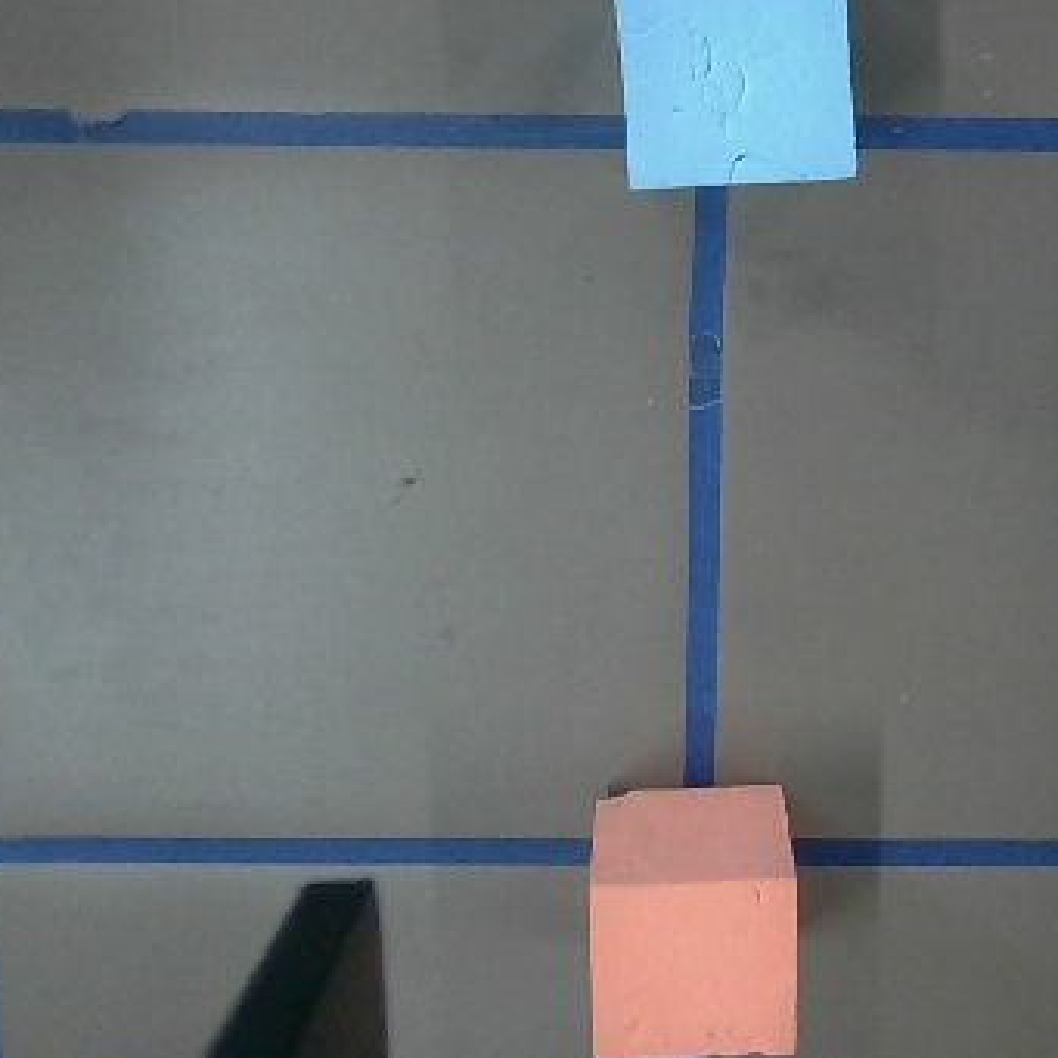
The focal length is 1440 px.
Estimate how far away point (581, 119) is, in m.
0.431
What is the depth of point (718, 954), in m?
0.427
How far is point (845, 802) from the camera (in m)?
0.482
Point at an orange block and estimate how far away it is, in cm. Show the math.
Pixel: (693, 926)
Opposite edges: (688, 788), (698, 1055)
Size in pixels = √((698 − 688)² + (1055 − 788)²) = 267 px
Actual size ≈ 7.9 cm
Depth = focal length × actual size / size in pixels = 1440 × 7.9 / 267 = 42.6 cm
